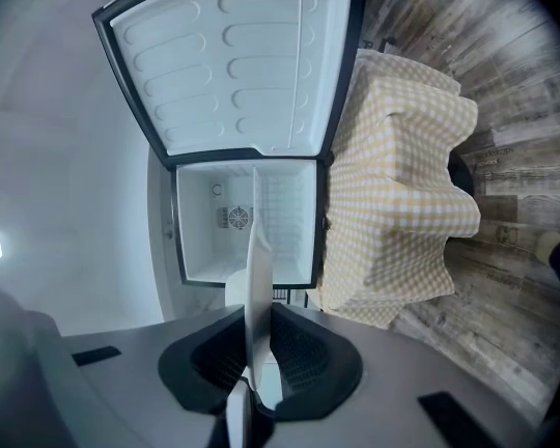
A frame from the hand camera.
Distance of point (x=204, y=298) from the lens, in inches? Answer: It's about 124.5 in away.
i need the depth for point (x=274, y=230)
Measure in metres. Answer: Roughly 0.661 m from the viewpoint.
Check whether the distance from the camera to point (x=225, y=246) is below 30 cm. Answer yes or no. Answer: No.
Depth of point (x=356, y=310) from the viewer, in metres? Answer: About 0.415 m.
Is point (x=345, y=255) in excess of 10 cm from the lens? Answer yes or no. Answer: Yes.
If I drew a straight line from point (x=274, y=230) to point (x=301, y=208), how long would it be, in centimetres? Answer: Just about 15.4 cm.
